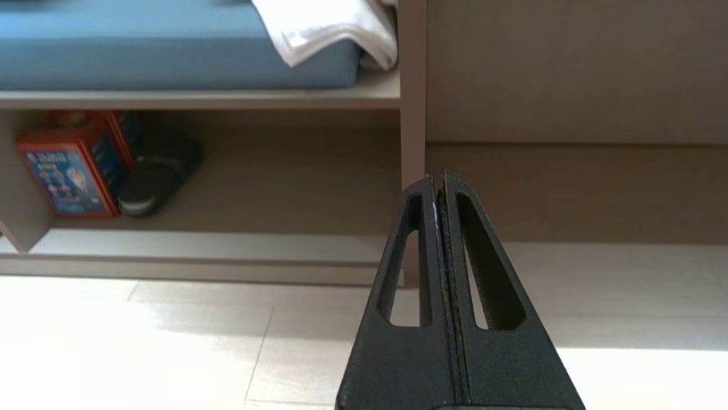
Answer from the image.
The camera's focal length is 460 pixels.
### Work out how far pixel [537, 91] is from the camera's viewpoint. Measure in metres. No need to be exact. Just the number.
1.15

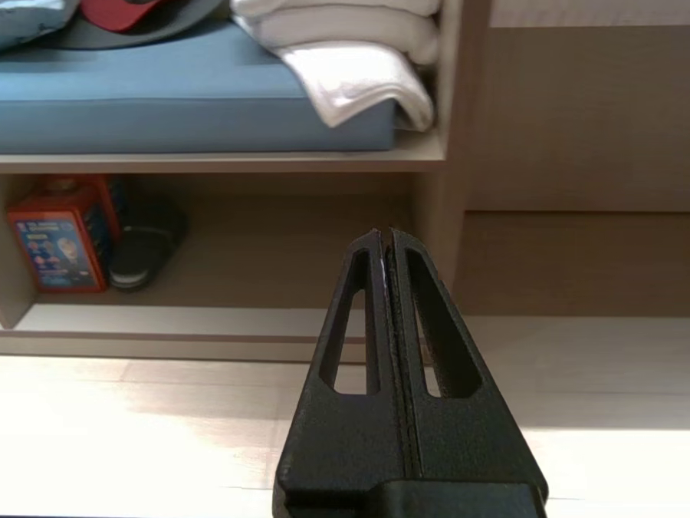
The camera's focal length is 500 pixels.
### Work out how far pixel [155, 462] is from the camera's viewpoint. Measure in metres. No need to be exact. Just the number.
0.80

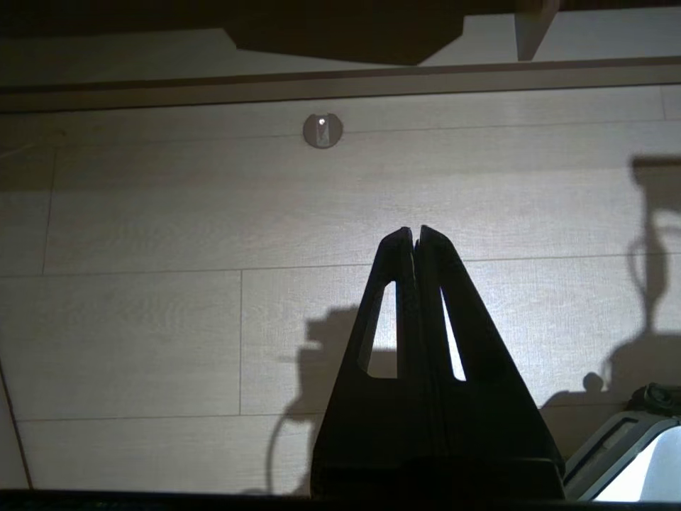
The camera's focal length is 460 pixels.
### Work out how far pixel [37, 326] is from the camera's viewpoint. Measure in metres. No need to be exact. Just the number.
0.68

